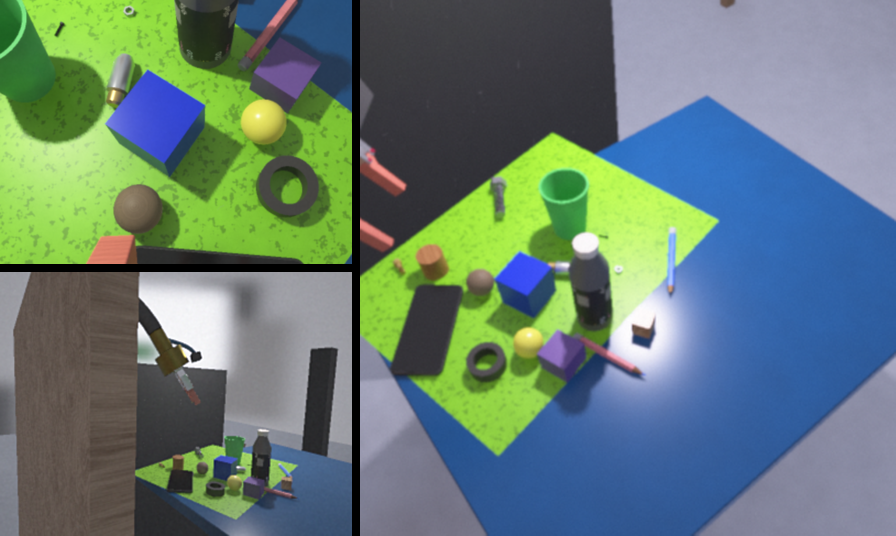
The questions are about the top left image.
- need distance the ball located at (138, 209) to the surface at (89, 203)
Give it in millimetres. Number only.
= 64
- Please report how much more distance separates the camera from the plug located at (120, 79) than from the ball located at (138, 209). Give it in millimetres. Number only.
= 56
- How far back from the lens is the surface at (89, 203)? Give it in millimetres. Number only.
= 348
